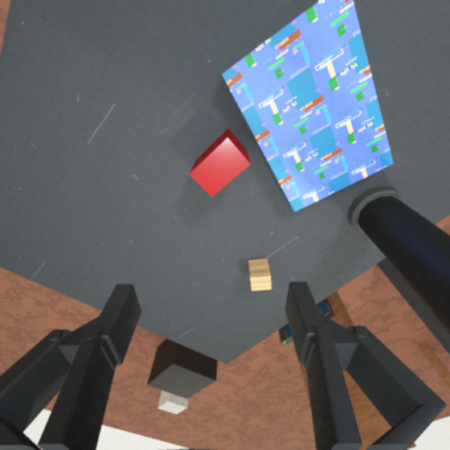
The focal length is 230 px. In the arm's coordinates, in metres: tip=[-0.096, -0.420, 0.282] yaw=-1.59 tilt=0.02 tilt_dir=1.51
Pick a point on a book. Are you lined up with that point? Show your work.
Book: pixel (313, 104)
Where the gripper would land: (223, 171)
Offset right in the picture ≈ 0.120 m
Offset up in the picture ≈ 0.074 m
Picture right, in the arm's axes = (cos(yaw), sin(yaw)) = (cos(-1.59), sin(-1.59)) = (-0.019, -1.000)
Picture up, in the arm's axes = (-sin(yaw), cos(yaw)) = (1.000, -0.019)
Move = offset right · picture right + offset up · picture up = 0.120 · (-0.019, -1.000) + 0.074 · (1.000, -0.019) = (0.072, -0.121) m
Goal = tip + move = (-0.096, -0.420) + (0.072, -0.121) = (-0.024, -0.541) m
Length of the move = √(0.072² + (-0.121)²) = 0.141 m
Lined up (within 0.02 m)? 0.141 ≥ 0.02, so no
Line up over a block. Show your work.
Block: pixel (220, 163)
Where the gripper would land: (223, 171)
Offset right in the picture ≈ -0.004 m
Offset up in the picture ≈ 0.010 m
Picture right, in the arm's axes = (cos(yaw), sin(yaw)) = (cos(-1.59), sin(-1.59)) = (-0.019, -1.000)
Picture up, in the arm's axes = (-sin(yaw), cos(yaw)) = (1.000, -0.019)
Move = offset right · picture right + offset up · picture up = -0.004 · (-0.019, -1.000) + 0.010 · (1.000, -0.019) = (0.010, 0.004) m
Goal = tip + move = (-0.096, -0.420) + (0.010, 0.004) = (-0.086, -0.416) m
Length of the move = √(0.010² + 0.004²) = 0.011 m
Lined up before the move (within 0.02 m)? 0.011 < 0.02, so yes
